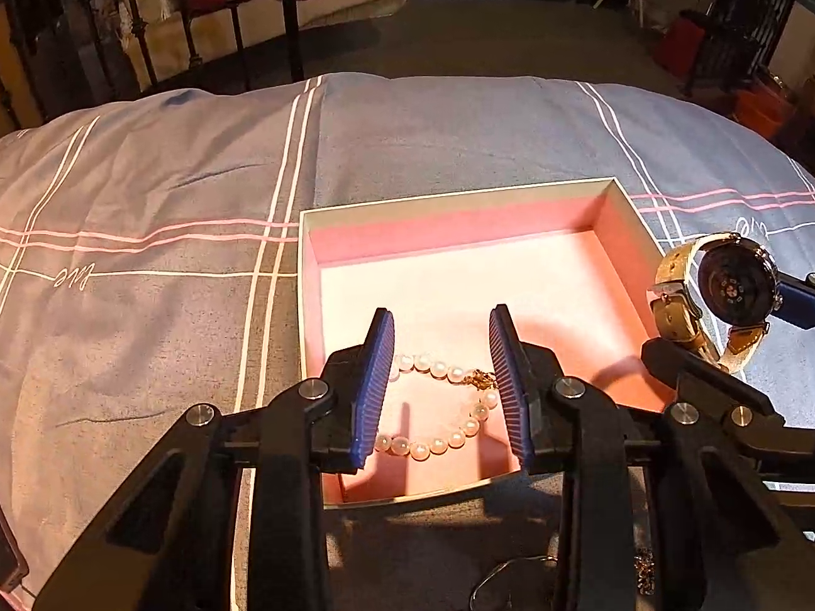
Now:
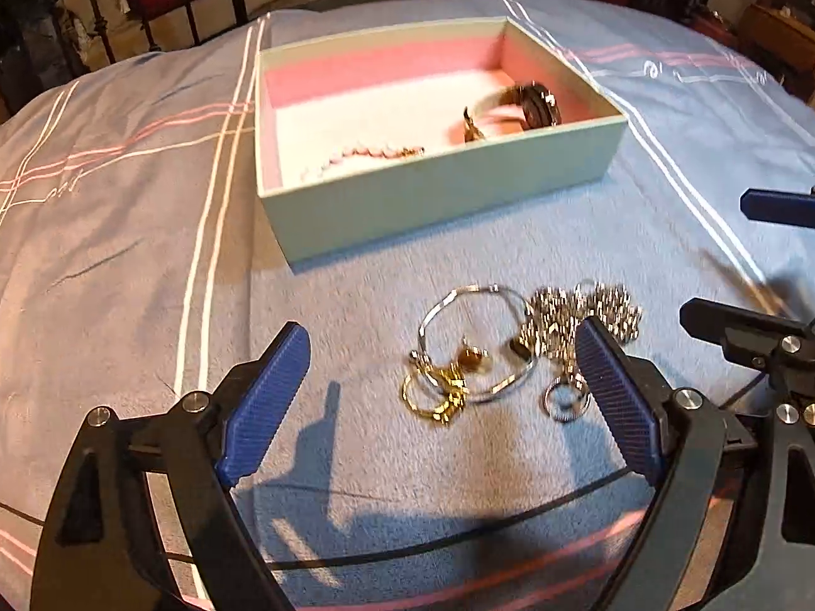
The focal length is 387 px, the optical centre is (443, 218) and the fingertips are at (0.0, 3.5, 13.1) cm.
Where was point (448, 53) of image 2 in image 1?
[533, 216]
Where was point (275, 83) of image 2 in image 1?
[321, 239]
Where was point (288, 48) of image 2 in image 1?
[339, 208]
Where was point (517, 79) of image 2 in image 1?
[613, 258]
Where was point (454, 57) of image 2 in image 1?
[539, 219]
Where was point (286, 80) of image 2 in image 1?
[335, 238]
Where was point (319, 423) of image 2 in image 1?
out of view
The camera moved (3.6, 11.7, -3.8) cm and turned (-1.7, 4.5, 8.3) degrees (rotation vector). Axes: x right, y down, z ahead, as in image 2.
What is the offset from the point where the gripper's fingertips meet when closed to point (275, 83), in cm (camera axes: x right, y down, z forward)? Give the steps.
Same point in image 1: (321, 239)
Lens distortion: too large to triangulate
Estimated depth ≈ 25.3 cm
Right of the camera ≈ -12.3 cm
Down from the camera ≈ -9.9 cm
From the fingertips = (right, down, depth) - fingertips = (-12.3, -9.9, 25.3) - (0.0, 3.5, 13.1) = (-12.3, -13.4, 12.2) cm
Would closing now pinch that exact spot? no
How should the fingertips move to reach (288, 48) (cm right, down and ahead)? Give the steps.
Same point in image 1: (339, 208)
Lens distortion: too large to triangulate
Estimated depth ≈ 23.8 cm
Right of the camera ≈ -10.9 cm
Down from the camera ≈ -11.9 cm
From the fingertips = (right, down, depth) - fingertips = (-10.9, -11.9, 23.8) - (0.0, 3.5, 13.1) = (-10.9, -15.4, 10.7) cm
Would closing now pinch that exact spot? no
